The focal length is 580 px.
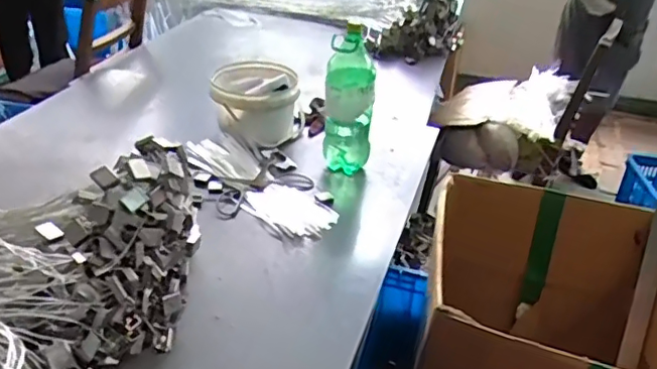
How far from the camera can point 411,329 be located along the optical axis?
153.9 centimetres

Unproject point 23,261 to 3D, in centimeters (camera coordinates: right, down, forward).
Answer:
(-40.4, 10.2, 77.0)

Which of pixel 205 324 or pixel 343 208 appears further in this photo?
pixel 343 208

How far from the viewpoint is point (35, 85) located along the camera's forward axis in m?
2.57

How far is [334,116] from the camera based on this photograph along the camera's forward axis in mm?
1202

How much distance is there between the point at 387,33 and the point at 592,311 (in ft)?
4.37

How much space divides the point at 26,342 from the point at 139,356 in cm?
15.2

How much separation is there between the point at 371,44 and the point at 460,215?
117.5cm

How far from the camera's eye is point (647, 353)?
147.9 centimetres

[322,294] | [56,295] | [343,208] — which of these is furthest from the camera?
[343,208]

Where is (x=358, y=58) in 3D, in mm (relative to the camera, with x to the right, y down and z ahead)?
(59, -247, 1146)

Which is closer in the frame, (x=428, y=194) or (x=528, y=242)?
(x=528, y=242)

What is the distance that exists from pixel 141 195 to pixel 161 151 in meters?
0.15

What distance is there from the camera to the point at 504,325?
5.139ft

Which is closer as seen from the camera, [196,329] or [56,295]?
[56,295]

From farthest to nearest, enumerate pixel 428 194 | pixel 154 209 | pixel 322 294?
pixel 428 194 > pixel 322 294 > pixel 154 209

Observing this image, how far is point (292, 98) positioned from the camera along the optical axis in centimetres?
135.2

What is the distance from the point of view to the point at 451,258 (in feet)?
4.72

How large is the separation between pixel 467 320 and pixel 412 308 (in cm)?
65.8

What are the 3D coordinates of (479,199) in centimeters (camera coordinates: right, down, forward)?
(32.9, 3.2, 126.9)

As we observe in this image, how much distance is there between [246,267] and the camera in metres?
0.98

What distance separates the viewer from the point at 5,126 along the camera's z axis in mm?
1395

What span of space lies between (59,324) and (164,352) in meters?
0.15
